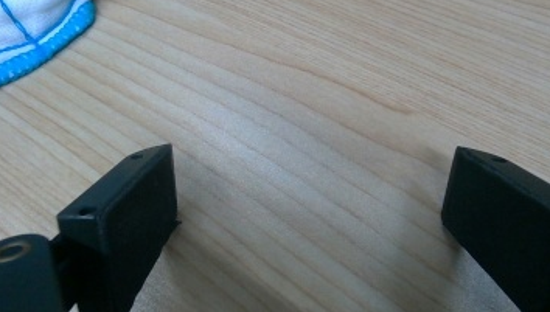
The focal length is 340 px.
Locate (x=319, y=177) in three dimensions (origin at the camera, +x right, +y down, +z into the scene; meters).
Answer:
(0.014, 0.007, 0.107)

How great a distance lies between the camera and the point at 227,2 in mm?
143

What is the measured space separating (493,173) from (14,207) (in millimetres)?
131

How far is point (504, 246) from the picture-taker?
0.229ft

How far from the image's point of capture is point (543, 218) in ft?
0.199

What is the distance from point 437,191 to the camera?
0.342 feet

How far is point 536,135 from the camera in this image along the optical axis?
0.113 meters

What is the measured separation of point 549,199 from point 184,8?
5.47 inches

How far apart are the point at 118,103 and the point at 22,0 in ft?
0.216

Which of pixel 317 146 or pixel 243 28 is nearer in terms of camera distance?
pixel 317 146

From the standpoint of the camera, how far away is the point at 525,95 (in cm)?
12.1

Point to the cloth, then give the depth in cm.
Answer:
(10, 17), 13.0 cm

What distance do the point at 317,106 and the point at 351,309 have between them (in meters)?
0.066

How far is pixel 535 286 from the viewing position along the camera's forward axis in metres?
0.063

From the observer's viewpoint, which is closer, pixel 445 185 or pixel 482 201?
pixel 482 201

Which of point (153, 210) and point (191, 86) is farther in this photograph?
point (191, 86)

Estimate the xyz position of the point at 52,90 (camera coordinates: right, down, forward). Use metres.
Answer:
(-0.082, -0.024, 0.122)

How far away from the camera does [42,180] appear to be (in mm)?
107
